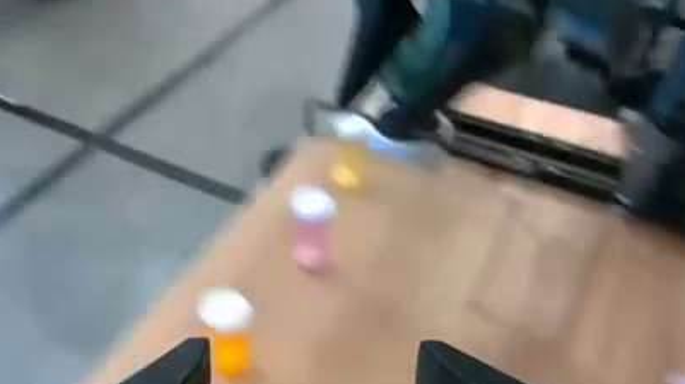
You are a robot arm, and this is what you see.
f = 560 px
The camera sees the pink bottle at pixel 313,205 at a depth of 37.8 cm.
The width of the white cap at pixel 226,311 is 3.2 cm.
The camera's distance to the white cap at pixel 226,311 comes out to 31.9 cm.
